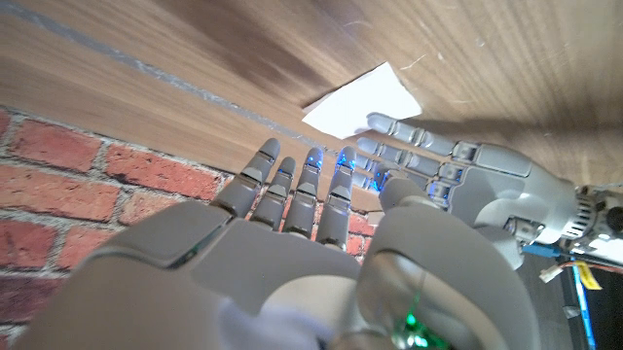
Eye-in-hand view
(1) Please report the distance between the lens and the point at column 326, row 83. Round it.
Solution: 20 centimetres
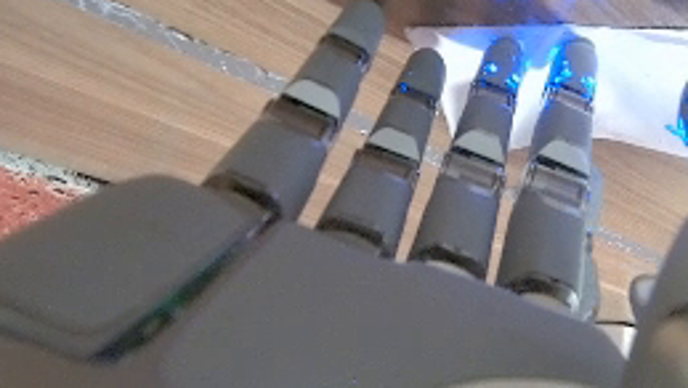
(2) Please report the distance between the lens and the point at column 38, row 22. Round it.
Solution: 26 centimetres
